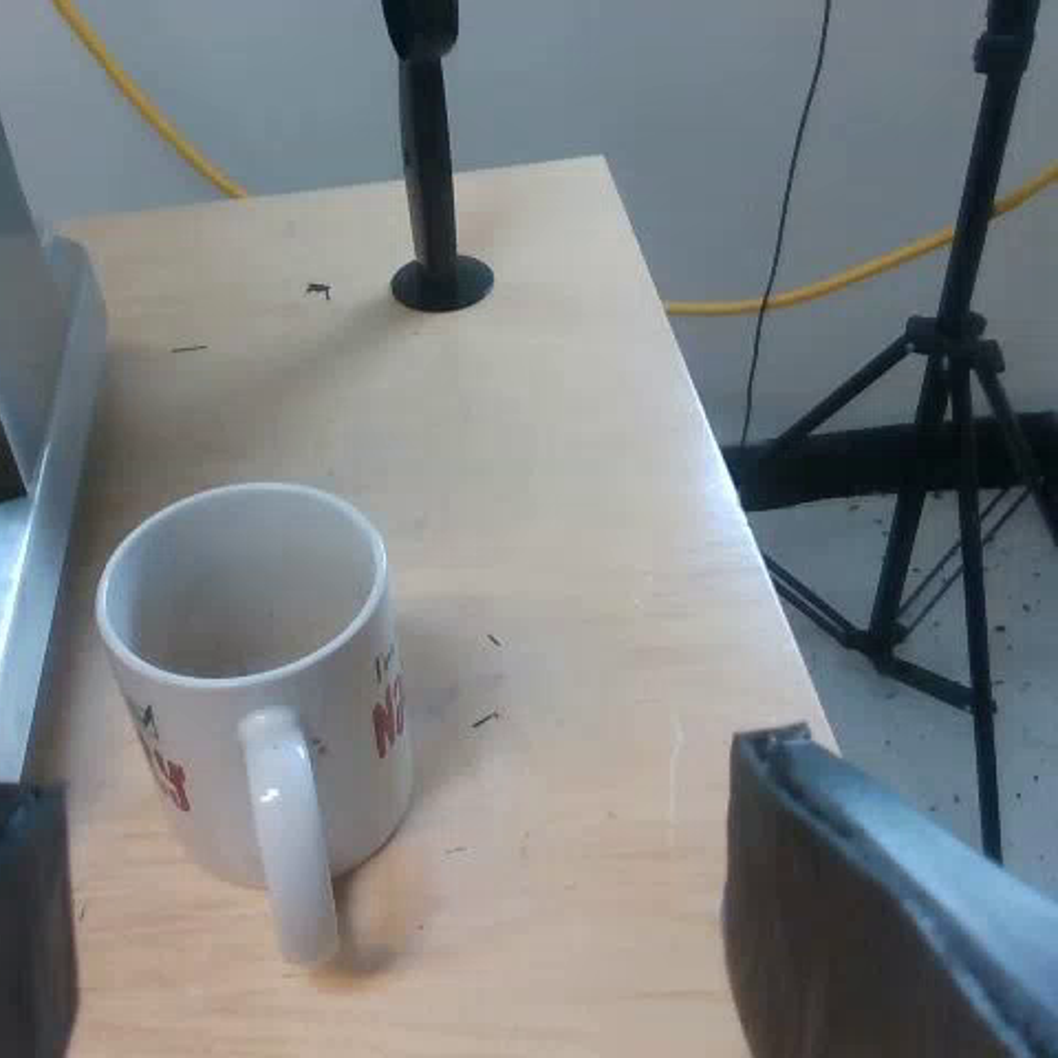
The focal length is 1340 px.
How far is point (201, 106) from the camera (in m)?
1.168
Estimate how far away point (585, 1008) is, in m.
0.372
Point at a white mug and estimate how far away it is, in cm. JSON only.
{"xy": [243, 600], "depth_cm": 42.7}
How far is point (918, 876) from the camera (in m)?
0.088
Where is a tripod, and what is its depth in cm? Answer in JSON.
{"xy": [953, 342], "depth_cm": 112.7}
